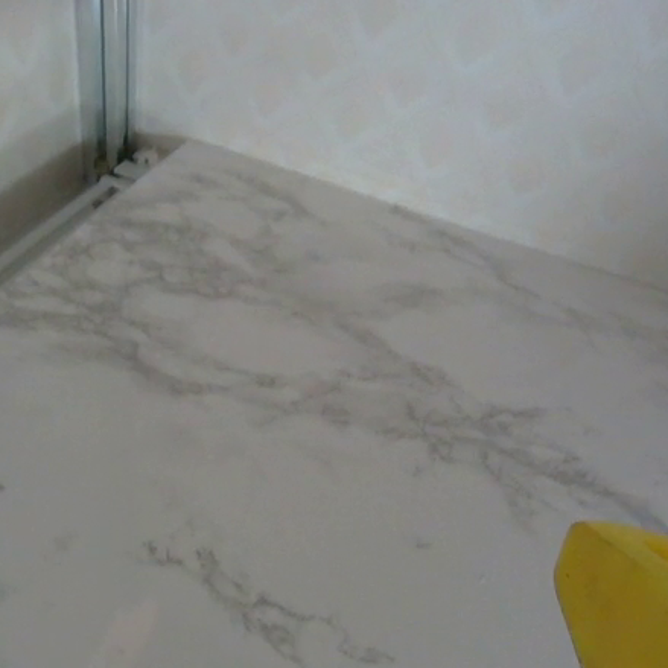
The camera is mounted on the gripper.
**Would rotating the camera to the left push the back corner post seen at (107, 78) further from the centre of view?**
No.

**If the wrist turned the camera away from the back corner post seen at (107, 78), would it be turning right or left?**
Right.

